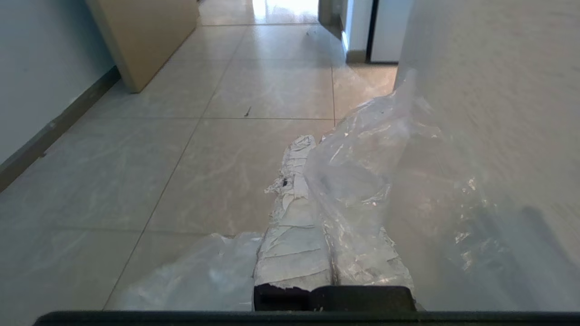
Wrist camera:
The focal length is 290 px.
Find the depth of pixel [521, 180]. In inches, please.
7.4 inches.

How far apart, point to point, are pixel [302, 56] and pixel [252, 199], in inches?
44.7 inches.

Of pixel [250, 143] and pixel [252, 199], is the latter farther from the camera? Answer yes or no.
No.

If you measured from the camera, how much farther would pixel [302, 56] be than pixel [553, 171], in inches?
64.0 inches.

